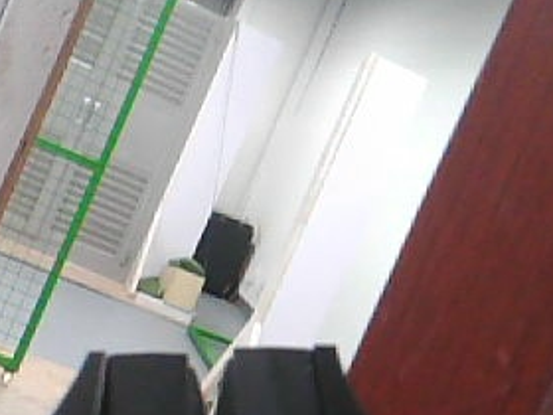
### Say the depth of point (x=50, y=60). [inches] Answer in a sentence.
Measured from the camera, point (x=50, y=60) is 19.1in away.

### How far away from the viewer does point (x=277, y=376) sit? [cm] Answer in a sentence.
Seen from the camera, point (x=277, y=376) lies at a depth of 10.8cm.

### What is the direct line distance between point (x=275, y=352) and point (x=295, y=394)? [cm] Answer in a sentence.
Measured in 3D, the distance from point (x=275, y=352) to point (x=295, y=394) is 0.9cm.

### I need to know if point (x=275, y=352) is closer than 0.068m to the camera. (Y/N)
N

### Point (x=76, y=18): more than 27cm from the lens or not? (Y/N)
Y

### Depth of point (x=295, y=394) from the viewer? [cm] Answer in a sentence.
In this image, the depth of point (x=295, y=394) is roughly 10.5cm.

